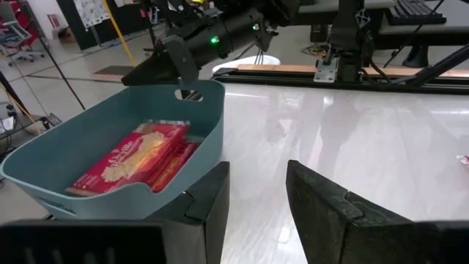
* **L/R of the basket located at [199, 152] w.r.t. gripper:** left
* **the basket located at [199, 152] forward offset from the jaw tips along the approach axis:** 0.197 m
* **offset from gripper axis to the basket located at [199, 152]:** 0.060 m to the left / 0.078 m down
